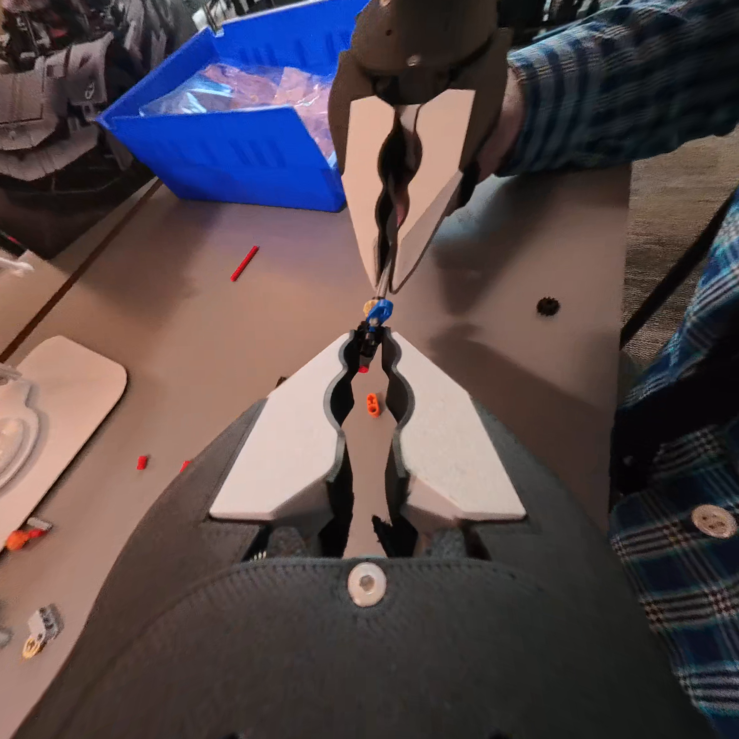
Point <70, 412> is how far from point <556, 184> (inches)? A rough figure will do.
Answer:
About 19 in.
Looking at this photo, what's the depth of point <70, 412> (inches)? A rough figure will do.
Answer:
About 11 in.
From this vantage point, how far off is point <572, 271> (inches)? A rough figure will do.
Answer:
About 9 in.
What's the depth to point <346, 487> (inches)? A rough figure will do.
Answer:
About 8 in.
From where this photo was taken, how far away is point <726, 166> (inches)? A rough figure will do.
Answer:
About 44 in.
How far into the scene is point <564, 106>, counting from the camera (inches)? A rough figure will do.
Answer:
About 9 in.
